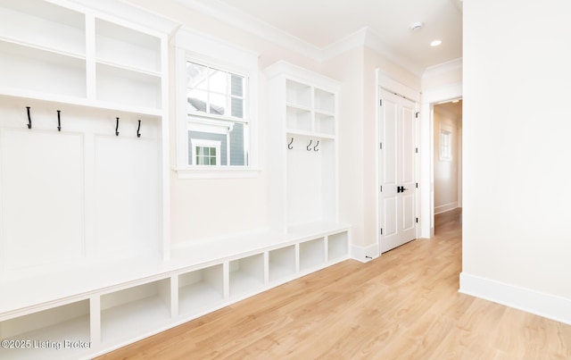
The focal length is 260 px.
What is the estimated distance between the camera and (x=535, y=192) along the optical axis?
6.86 feet

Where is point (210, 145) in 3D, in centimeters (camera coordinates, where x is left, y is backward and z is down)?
(79, -272, -37)

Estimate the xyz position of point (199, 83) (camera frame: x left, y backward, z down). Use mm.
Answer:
(887, -2662, -993)

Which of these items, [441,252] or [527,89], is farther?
[441,252]

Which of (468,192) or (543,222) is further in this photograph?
(468,192)

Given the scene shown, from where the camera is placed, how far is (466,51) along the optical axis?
7.95ft

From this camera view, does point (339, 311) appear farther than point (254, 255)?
No

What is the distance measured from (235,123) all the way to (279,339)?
7.00 ft

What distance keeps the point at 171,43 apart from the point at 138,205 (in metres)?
1.52

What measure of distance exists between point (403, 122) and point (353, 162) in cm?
129

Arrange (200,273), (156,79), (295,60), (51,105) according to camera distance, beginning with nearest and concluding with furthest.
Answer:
(51,105) → (156,79) → (200,273) → (295,60)

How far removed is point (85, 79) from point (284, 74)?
1824mm

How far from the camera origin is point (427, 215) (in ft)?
14.4

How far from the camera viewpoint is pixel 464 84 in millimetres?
2436

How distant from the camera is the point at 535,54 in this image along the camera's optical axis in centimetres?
207

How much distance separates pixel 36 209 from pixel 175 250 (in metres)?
1.03

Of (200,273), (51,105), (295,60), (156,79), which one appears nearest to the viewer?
(51,105)

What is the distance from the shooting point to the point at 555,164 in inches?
79.0

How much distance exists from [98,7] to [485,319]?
3.71 meters

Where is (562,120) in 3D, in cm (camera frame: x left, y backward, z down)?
(-212, -197, -46)

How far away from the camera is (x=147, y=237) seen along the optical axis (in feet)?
7.57

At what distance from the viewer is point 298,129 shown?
10.8ft

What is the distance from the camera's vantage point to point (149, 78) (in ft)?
7.20
